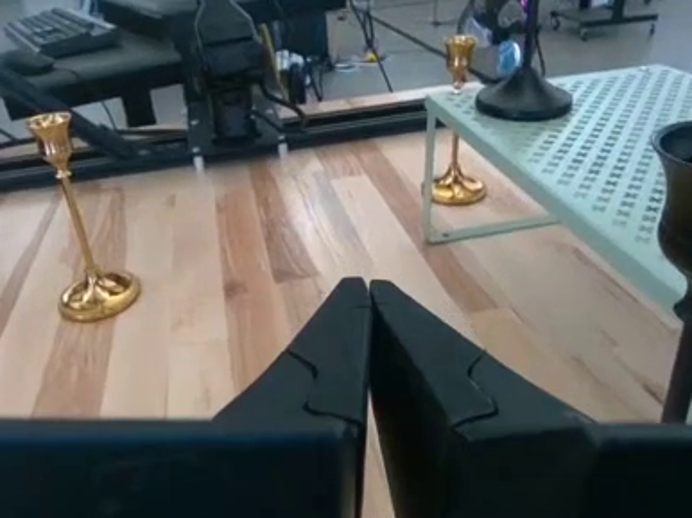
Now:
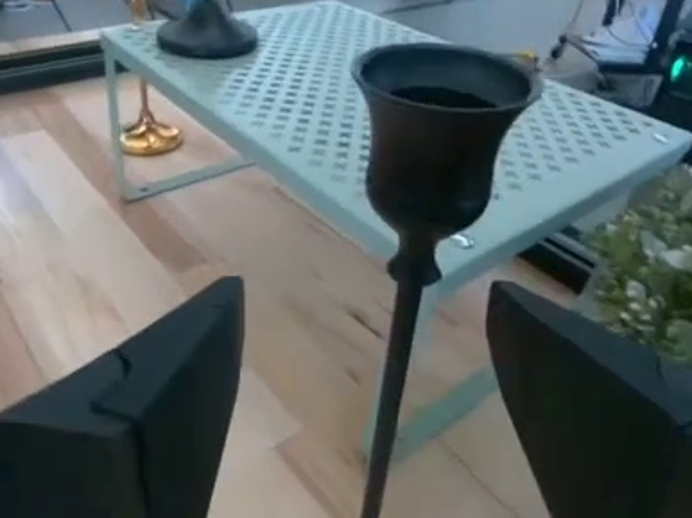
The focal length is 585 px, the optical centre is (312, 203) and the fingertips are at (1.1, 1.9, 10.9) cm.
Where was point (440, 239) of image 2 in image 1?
out of view
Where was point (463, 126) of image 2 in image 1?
out of view
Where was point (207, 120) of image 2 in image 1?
[515, 178]
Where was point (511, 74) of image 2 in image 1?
out of view
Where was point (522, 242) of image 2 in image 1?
out of view
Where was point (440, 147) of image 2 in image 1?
out of view
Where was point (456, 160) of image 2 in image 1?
out of view
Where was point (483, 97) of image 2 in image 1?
out of view
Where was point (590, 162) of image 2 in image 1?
out of view
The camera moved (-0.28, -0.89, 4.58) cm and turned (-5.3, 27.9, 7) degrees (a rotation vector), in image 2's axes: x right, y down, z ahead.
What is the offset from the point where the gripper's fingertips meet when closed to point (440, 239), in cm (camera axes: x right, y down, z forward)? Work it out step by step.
Same point in image 1: out of view, so can't triangulate
Depth: about 11.3 cm
Right of the camera = (x - centre x) * depth / focal length = (440 - 312) * 11.3 / 585 = 2.5 cm
Down from the camera = (y - centre y) * depth / focal length = (239 - 203) * 11.3 / 585 = 0.7 cm
From the fingertips = (right, down, depth) - fingertips = (2.5, 0.7, 11.3) - (1.1, 1.9, 10.9) = (1.4, -1.2, 0.4) cm
Is that point where the fingertips would close? maybe
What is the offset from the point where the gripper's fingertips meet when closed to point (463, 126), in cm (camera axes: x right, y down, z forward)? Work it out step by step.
Same point in image 1: out of view, so can't triangulate
Depth: about 9.4 cm
Right of the camera = (x - centre x) * depth / focal length = (463 - 312) * 9.4 / 585 = 2.4 cm
Down from the camera = (y - centre y) * depth / focal length = (126 - 203) * 9.4 / 585 = -1.2 cm
From the fingertips = (right, down, depth) - fingertips = (2.4, -1.2, 9.4) - (1.1, 1.9, 10.9) = (1.3, -3.1, -1.5) cm
Is that point where the fingertips would close? no
